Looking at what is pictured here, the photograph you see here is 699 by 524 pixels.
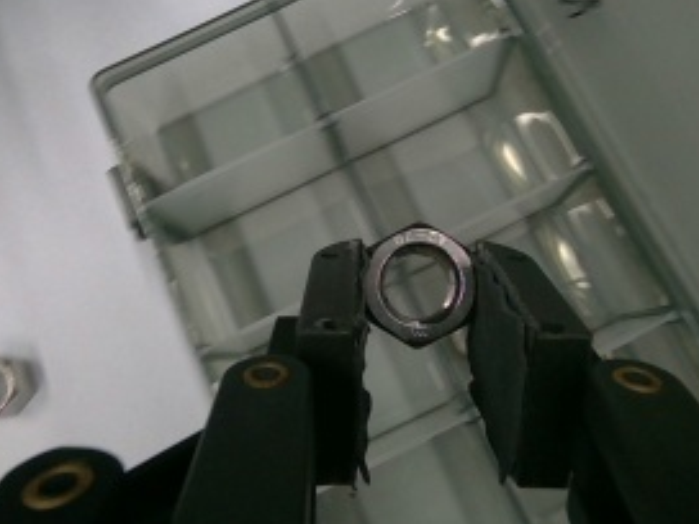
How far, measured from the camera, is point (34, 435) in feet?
0.684

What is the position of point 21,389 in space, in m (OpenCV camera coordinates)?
(-0.118, 0.046, 0.205)

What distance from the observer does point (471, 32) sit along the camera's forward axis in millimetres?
213

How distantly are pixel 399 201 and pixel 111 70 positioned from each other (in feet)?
0.350

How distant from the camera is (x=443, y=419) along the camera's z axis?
19.1cm

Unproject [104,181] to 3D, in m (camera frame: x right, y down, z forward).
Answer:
(-0.097, -0.032, 0.221)

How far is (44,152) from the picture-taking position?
0.225 m

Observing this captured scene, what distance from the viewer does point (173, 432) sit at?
0.667 ft

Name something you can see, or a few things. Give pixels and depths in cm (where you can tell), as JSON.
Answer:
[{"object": "clear grey compartment box", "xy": [486, 152]}, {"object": "silver hex nut", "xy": [422, 286], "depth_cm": 19.4}]

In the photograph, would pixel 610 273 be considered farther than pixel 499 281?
Yes

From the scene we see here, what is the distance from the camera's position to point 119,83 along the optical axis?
0.181m

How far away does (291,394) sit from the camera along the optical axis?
0.067m

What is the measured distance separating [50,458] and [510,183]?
17.5cm

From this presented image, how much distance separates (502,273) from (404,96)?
0.105 metres

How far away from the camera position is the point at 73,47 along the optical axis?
0.232m

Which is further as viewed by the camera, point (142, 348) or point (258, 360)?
point (142, 348)

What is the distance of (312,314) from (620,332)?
135 mm

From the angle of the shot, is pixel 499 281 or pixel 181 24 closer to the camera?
pixel 499 281
